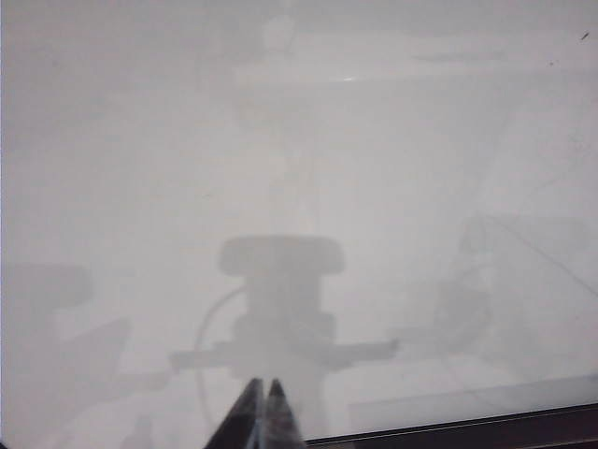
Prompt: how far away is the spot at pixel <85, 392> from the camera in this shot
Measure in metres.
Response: 0.398 metres

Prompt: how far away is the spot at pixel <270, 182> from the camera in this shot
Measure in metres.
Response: 0.389 metres

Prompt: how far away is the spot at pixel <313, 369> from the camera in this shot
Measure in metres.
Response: 0.397 metres

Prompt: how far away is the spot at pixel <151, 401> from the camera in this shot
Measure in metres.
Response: 0.399 metres

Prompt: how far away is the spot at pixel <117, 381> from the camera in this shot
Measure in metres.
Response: 0.397 metres

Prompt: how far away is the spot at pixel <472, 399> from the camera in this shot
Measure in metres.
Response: 0.403 metres

